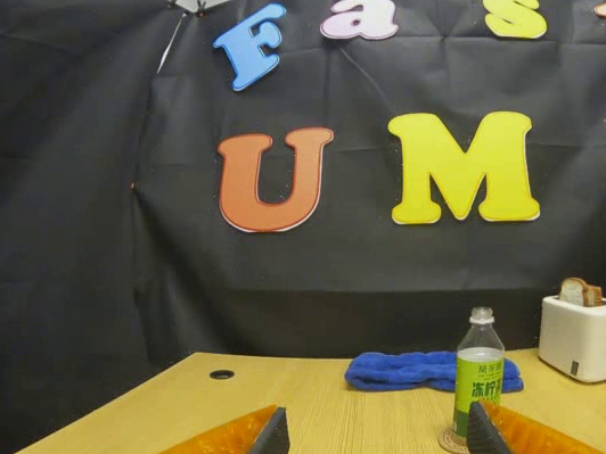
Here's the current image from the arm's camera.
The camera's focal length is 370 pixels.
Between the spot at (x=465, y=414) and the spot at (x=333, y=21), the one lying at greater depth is the spot at (x=333, y=21).
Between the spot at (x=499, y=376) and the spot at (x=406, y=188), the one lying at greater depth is the spot at (x=406, y=188).
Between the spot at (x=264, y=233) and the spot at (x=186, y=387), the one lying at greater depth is the spot at (x=264, y=233).
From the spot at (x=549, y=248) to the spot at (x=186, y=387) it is 817 millimeters.
